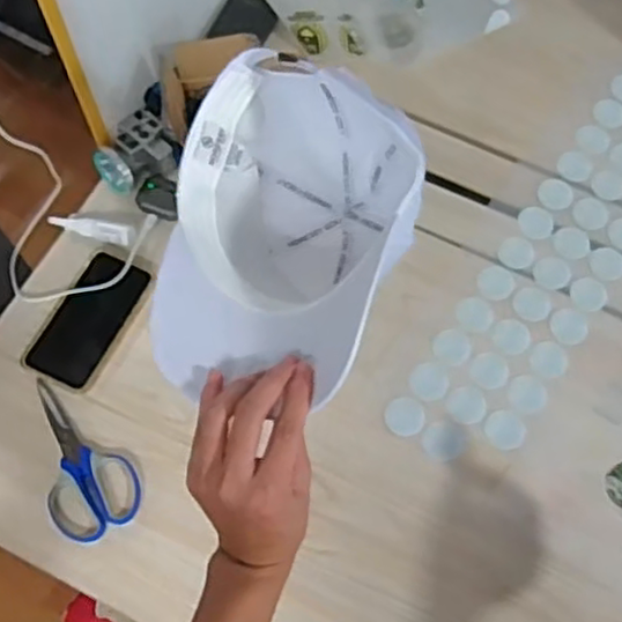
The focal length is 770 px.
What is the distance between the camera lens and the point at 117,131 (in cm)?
89.9

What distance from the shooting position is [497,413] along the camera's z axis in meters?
0.807

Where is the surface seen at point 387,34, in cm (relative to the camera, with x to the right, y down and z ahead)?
(10.1, -36.0, 101.5)

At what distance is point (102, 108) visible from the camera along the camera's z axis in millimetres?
864

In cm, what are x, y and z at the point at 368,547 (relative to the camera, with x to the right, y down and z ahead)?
(5.8, 23.8, 76.2)

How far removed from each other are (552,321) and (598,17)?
458 mm

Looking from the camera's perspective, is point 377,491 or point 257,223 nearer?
point 257,223

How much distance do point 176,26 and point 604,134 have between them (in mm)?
541

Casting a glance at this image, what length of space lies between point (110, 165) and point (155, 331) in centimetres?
40.8

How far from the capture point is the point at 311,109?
0.632 m

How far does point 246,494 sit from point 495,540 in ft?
1.237

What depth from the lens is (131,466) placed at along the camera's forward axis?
0.791 metres

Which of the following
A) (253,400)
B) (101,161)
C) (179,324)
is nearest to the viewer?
(253,400)

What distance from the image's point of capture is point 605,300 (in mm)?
853

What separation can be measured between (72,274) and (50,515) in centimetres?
27.0

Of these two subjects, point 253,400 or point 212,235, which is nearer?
point 253,400

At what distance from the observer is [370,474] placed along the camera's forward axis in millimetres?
789

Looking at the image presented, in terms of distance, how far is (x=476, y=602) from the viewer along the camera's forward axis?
2.393ft

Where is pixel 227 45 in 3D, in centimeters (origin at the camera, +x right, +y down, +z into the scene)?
(-9.3, -29.6, 87.8)

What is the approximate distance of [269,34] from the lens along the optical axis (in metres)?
1.011

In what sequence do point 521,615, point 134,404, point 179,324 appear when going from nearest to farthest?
point 179,324
point 521,615
point 134,404

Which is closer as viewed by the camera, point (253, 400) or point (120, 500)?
point (253, 400)

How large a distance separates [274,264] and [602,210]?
0.465 m
